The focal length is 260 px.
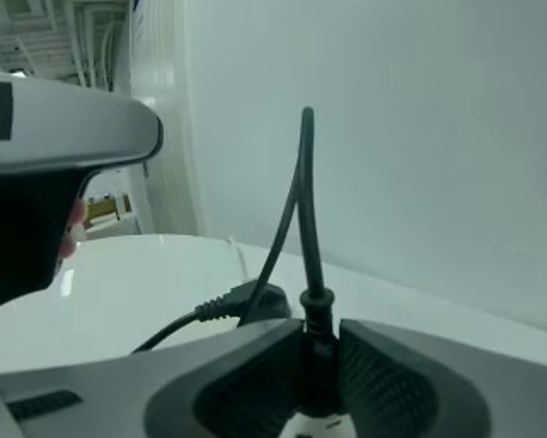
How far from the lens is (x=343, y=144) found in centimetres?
22.6

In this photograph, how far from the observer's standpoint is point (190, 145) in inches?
22.45

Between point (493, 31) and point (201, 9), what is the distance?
1.604 ft

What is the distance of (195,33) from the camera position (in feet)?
1.43

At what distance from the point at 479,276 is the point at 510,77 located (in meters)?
0.14

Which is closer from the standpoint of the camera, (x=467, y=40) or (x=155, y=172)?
(x=467, y=40)

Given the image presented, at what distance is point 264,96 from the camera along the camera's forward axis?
30.4 centimetres

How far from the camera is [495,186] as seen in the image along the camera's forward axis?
12.9cm

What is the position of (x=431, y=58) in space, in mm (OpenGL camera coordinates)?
(105, 110, -134)

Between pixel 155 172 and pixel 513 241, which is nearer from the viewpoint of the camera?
pixel 513 241

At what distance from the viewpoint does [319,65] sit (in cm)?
21.9

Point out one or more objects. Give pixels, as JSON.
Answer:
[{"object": "plug", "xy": [317, 355]}]

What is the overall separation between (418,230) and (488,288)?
2.87 inches

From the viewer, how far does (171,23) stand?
0.53m

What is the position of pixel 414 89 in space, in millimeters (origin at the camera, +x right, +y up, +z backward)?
(99, 93, -153)

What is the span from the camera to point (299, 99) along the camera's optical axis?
0.840 feet

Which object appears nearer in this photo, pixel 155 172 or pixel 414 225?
pixel 414 225

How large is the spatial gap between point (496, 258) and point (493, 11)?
0.552ft
